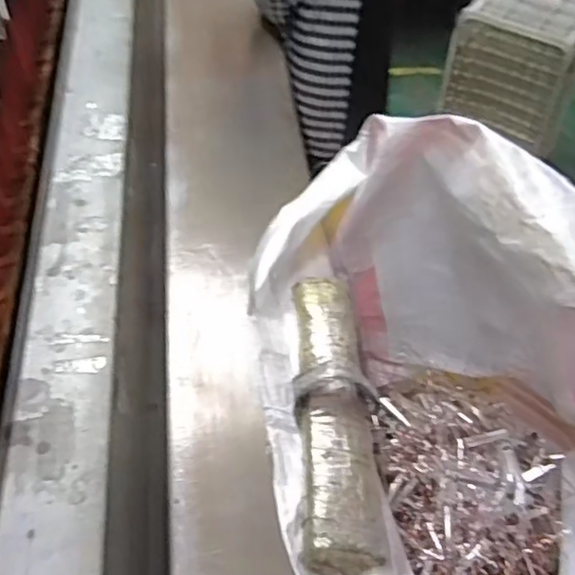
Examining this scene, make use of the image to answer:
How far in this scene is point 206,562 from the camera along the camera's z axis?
0.676 meters

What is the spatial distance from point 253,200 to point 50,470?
2.216 feet

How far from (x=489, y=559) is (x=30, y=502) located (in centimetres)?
69.4

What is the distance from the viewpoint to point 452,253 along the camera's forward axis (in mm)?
1085

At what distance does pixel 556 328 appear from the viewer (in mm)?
822

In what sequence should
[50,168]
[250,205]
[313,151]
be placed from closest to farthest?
1. [50,168]
2. [250,205]
3. [313,151]

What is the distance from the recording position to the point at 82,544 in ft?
1.674

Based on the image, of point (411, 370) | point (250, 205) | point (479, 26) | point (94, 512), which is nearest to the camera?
point (94, 512)

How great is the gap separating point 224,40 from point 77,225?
0.889 metres

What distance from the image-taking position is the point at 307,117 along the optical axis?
154.1 cm

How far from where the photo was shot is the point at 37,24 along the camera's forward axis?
3.487 ft

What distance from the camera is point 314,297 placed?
908mm

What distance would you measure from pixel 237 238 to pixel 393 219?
25.2 cm

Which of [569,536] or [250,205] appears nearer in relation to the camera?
[569,536]

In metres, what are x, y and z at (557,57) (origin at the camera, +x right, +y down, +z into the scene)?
(0.787, -0.640, 1.991)

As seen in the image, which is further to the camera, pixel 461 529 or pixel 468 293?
pixel 468 293

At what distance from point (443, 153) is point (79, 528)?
2.250ft

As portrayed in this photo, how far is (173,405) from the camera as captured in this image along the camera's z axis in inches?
32.31

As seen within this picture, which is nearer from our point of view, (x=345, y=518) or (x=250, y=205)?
(x=345, y=518)

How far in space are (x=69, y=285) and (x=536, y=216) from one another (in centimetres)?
54.3

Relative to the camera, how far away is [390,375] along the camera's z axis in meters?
1.271

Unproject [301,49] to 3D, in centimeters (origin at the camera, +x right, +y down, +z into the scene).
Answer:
(3.4, -48.8, 149.9)

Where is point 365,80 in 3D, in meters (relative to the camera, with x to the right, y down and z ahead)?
(0.172, -0.427, 1.494)
